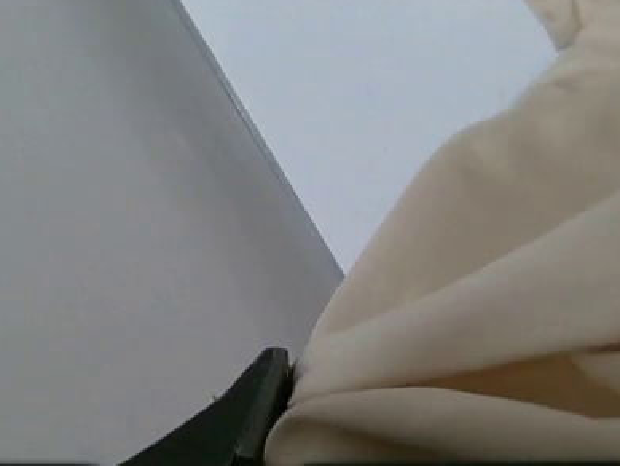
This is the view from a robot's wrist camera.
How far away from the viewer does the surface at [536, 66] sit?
277 mm
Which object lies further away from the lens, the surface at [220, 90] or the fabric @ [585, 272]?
the surface at [220, 90]
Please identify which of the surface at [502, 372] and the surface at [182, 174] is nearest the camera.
the surface at [502, 372]
